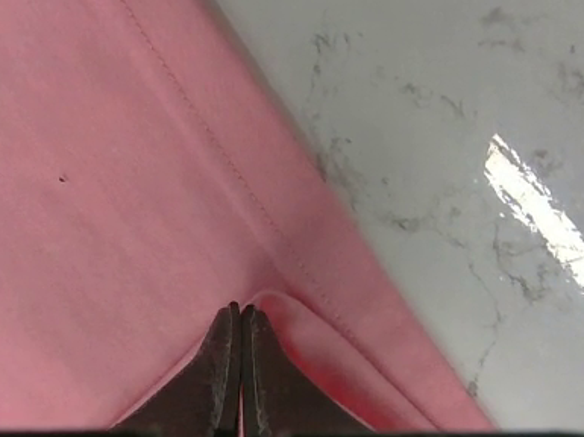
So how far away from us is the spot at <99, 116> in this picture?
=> 16.0 centimetres
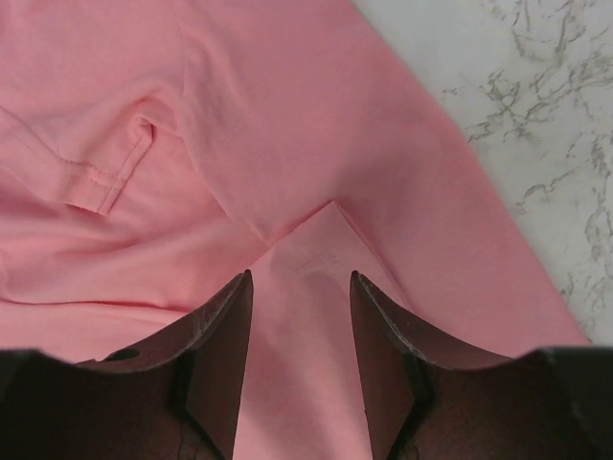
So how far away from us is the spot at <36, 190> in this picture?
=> 17.4 centimetres
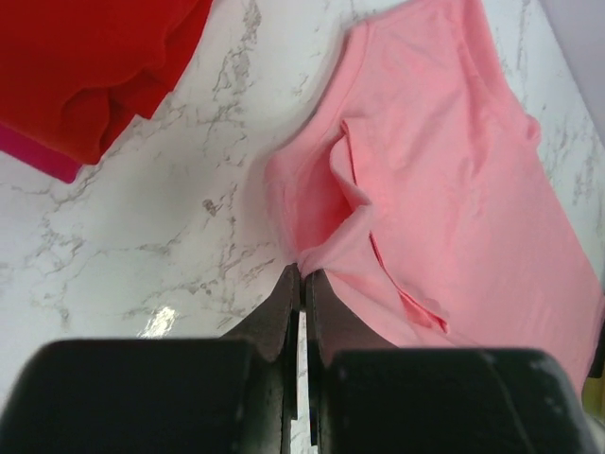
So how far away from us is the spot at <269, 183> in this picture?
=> 23.2 centimetres
